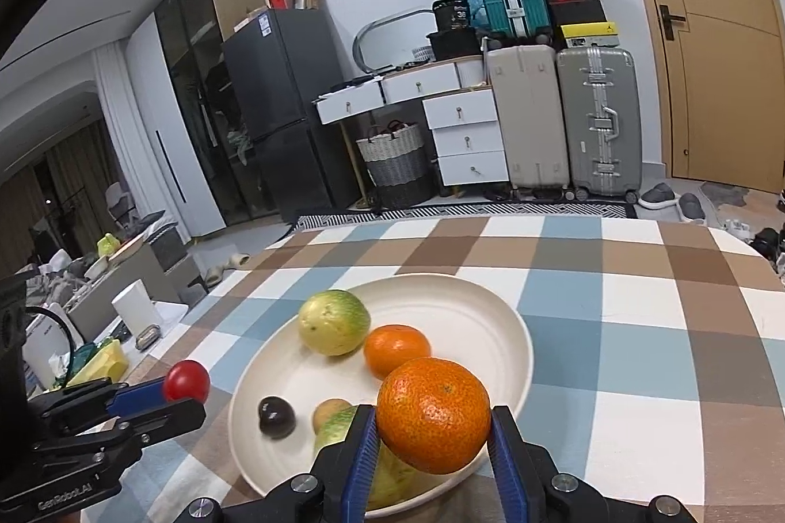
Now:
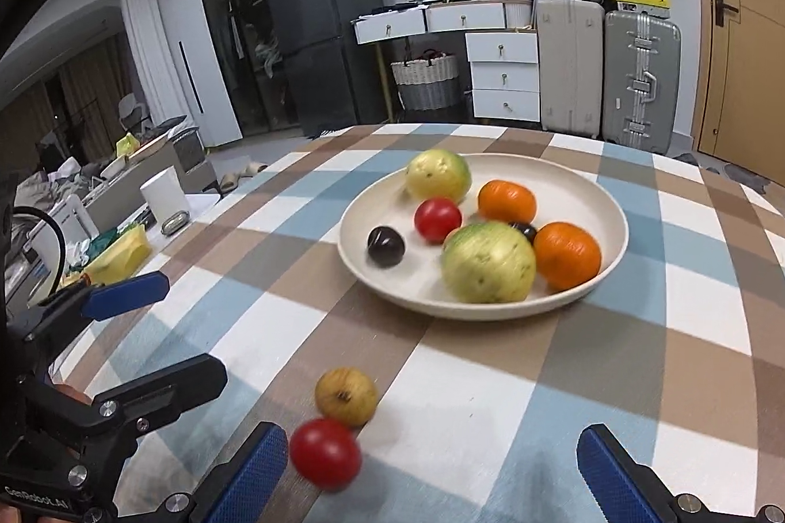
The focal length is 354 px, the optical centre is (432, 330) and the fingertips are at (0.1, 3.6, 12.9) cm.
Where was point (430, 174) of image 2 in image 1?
[314, 327]
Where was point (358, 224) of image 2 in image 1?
[256, 388]
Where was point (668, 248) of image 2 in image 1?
[603, 365]
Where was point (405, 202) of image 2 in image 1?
[305, 352]
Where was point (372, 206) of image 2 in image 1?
[274, 360]
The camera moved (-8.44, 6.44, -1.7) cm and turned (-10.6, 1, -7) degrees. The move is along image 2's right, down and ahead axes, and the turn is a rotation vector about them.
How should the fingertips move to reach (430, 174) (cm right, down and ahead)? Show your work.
Match in image 1: (314, 327)
Lens distortion: small
Without the rotation = (314, 327) rotated by (10.6, -1, 7) degrees = (310, 245)
Disparity in x = 310 - 430 = -120 px
Pixels from centre = 310 - 432 = -122 px
Depth = (focal length × move right - pixels from centre × move ahead) / disparity = (354 × (-8.44) - (-122) × (-1.7)) / (-120) = (-2987.76 - 207.4) / (-120) = -3195.16 / (-120) = 26.6 cm
Right of the camera ≈ -0.2 cm
Down from the camera ≈ -12.7 cm
From the fingertips = (right, down, depth) - fingertips = (-0.2, -12.7, 26.6) - (0.1, 3.6, 12.9) = (-0.3, -16.3, 13.7) cm
Is that point where the fingertips would close? no
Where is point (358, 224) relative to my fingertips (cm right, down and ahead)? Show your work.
Match in image 1: (256, 388)
Lens distortion: too large to triangulate
Depth by eye ≈ 26.7 cm
Right of the camera ≈ -5.8 cm
Down from the camera ≈ -8.4 cm
From the fingertips = (right, down, depth) - fingertips = (-5.8, -8.4, 26.7) - (0.1, 3.6, 12.9) = (-5.9, -12.0, 13.8) cm
Is that point where the fingertips would close? no
